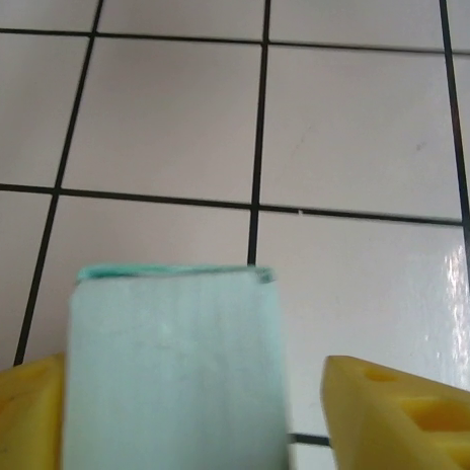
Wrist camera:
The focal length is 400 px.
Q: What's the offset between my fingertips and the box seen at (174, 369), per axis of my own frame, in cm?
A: left by 0.6cm, up by 1.2cm, back by 1.0cm
